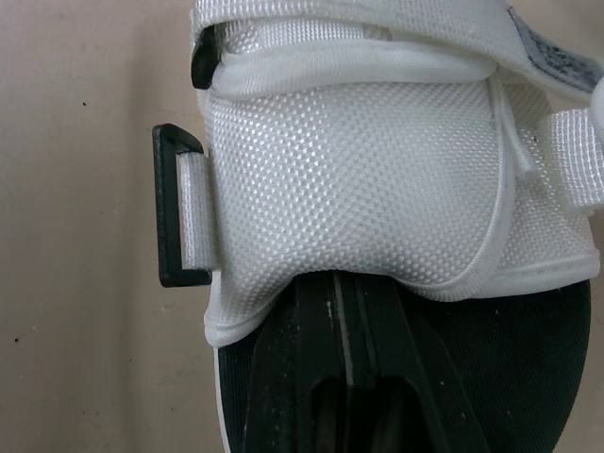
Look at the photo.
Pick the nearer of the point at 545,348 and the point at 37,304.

point at 545,348

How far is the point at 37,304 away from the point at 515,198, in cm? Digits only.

13.1

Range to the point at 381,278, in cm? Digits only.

6.9

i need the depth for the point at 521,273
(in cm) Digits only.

7.9

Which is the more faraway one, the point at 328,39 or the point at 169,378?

point at 169,378

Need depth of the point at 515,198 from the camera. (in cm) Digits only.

8.0

